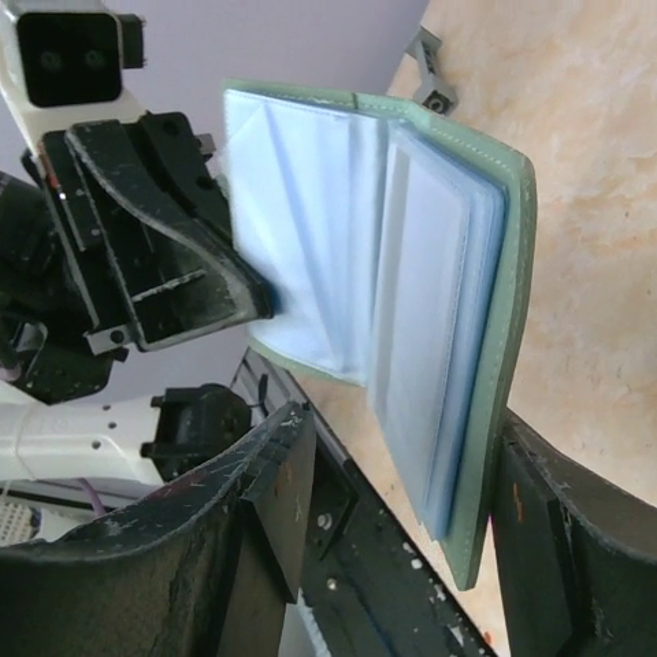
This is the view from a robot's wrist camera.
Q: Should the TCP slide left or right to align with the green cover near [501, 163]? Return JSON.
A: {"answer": "right"}
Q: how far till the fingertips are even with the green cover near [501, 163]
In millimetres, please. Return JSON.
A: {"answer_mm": 11}
